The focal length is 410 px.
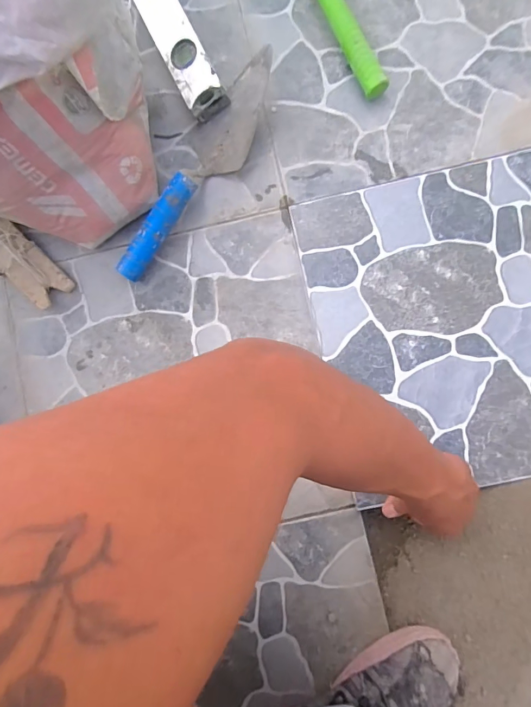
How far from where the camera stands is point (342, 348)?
52.0cm

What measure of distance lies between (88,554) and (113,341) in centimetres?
47.4

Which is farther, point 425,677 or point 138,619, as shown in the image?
point 425,677

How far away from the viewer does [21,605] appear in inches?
3.38

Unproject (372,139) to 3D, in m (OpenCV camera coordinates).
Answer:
(0.143, -0.287, 0.546)

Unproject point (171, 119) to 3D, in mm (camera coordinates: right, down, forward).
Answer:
(-130, -324, 564)

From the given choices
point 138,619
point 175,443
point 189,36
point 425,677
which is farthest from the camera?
point 189,36

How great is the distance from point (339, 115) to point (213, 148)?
176 mm

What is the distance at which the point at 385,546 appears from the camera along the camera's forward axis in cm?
52.8

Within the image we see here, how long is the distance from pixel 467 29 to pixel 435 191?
23.4 centimetres

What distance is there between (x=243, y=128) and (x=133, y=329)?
0.298m

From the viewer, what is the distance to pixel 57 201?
0.482 meters

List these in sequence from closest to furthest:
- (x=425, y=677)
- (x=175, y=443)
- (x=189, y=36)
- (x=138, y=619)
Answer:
(x=138, y=619) < (x=175, y=443) < (x=425, y=677) < (x=189, y=36)

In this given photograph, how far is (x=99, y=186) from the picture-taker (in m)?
0.487

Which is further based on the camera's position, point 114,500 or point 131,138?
point 131,138

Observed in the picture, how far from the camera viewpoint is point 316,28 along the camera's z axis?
0.562 m

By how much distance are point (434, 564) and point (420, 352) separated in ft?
0.870

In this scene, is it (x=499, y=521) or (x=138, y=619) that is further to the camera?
(x=499, y=521)

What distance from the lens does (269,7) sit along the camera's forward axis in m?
0.573

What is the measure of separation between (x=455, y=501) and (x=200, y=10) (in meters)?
0.705

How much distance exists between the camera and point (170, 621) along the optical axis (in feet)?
0.349

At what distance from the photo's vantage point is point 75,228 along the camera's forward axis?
1.686 feet

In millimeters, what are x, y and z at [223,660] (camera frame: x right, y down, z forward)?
(-52, 381, 506)
